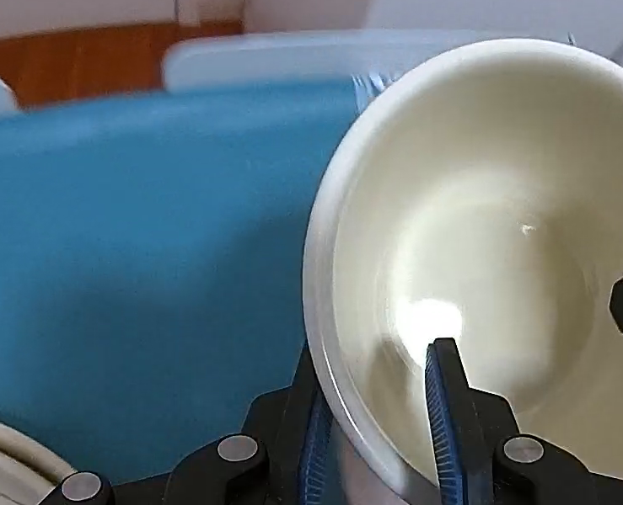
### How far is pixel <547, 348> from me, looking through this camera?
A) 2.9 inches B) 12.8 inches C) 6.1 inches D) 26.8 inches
C

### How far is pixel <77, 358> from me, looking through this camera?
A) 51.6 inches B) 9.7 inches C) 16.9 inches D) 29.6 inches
B

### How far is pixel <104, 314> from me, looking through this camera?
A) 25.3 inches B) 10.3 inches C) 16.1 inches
B

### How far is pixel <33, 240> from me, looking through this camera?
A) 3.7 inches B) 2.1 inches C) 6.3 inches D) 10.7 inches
D

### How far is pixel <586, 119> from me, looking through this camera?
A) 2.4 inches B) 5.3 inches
B

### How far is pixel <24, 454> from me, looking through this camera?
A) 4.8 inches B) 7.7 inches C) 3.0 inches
B

